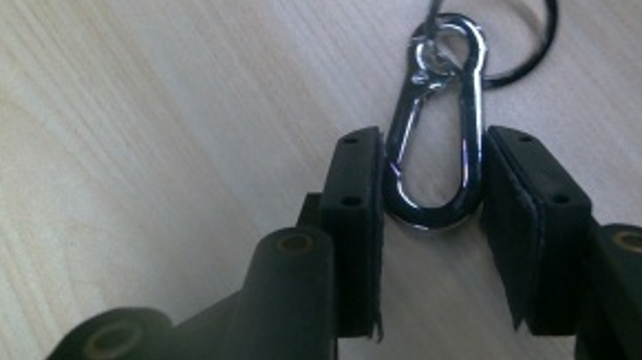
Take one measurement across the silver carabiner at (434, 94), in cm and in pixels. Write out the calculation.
Physical size ≈ 5.0 cm
Endpoints: (431, 228), (437, 17)
Apparent size = sqrt((437 - 431)^2 + (228 - 17)^2) = 211 px
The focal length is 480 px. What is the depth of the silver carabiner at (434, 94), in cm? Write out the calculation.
Depth = focal length * physical size / apparent size = 480 * 5.0 / 211 = 11.4 cm
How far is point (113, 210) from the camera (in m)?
0.11
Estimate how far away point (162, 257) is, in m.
0.11
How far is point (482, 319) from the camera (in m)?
0.11
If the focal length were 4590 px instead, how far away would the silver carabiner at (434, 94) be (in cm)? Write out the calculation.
Depth = focal length * physical size / apparent size = 4590 * 5.0 / 211 = 108.8 cm
